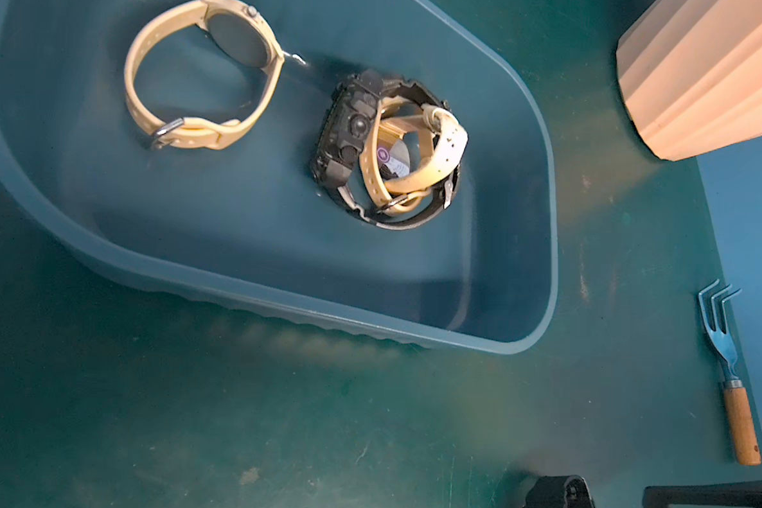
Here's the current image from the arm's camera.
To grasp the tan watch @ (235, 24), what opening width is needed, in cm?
7.0
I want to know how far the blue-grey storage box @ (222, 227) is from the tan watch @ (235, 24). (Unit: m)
0.088
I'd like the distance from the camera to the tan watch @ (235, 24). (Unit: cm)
19.9
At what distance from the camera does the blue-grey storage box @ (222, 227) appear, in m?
0.200
